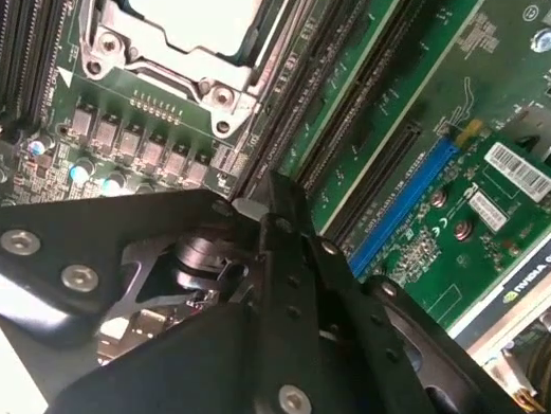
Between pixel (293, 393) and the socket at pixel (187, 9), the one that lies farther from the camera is the socket at pixel (187, 9).
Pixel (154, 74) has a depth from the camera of 16 centimetres.
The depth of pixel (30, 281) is 7 centimetres.
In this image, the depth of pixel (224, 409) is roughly 7 centimetres.
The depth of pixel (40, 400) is 6 centimetres.
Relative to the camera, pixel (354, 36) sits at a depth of 16 centimetres.
